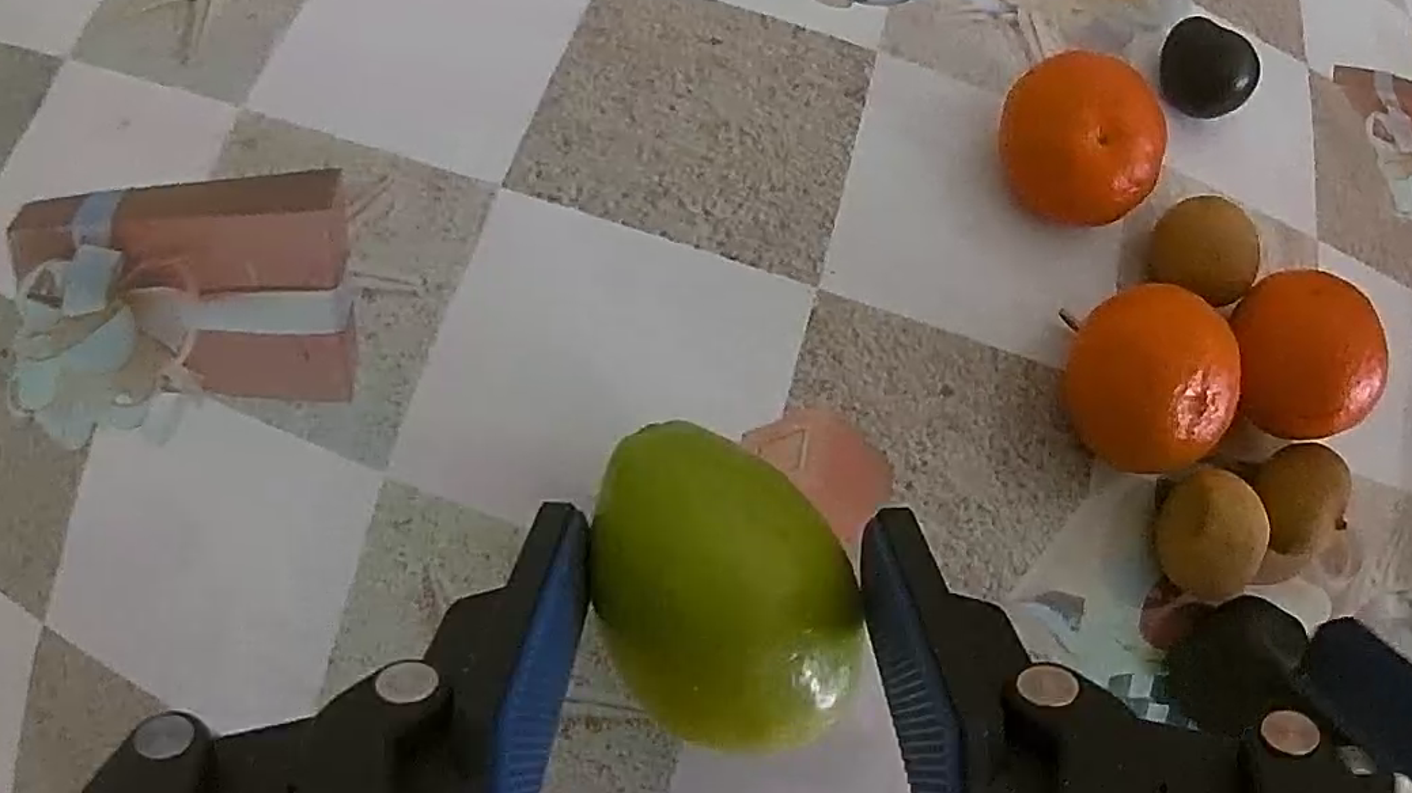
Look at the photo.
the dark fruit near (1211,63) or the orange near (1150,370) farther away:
The dark fruit.
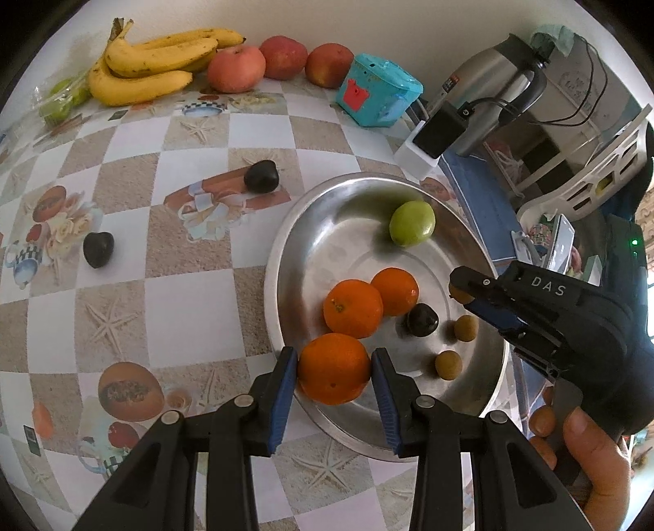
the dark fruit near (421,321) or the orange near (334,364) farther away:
The dark fruit.
